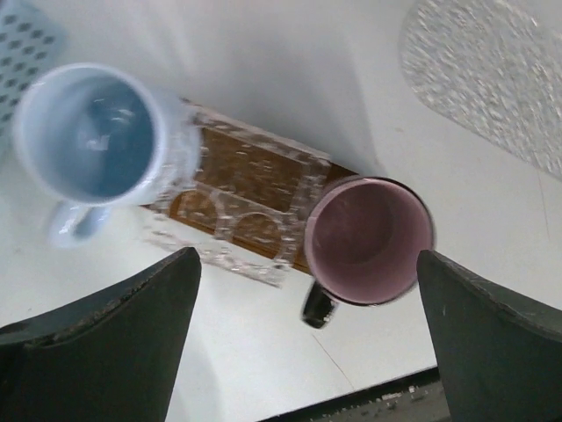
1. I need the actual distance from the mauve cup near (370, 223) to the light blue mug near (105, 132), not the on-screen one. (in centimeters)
Roughly 23.7 cm.
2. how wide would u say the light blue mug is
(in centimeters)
Roughly 11.2 cm.
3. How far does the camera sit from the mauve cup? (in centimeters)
Roughly 33.2 cm.
